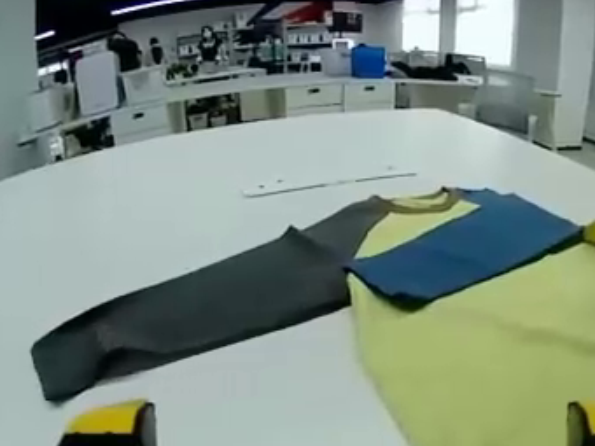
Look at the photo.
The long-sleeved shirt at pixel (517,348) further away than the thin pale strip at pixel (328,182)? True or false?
false
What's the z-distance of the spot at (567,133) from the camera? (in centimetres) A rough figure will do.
approx. 359cm
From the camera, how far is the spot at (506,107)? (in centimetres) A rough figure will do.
approx. 248cm
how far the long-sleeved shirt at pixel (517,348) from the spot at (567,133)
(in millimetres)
approx. 4752mm
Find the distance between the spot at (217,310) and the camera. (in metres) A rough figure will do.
approx. 0.31m
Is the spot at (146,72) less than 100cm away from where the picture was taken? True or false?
false
